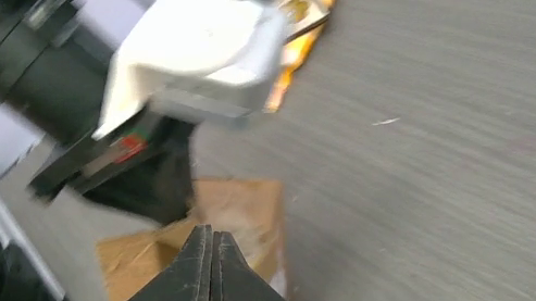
left or right the torn cardboard scrap near (242, 208): right
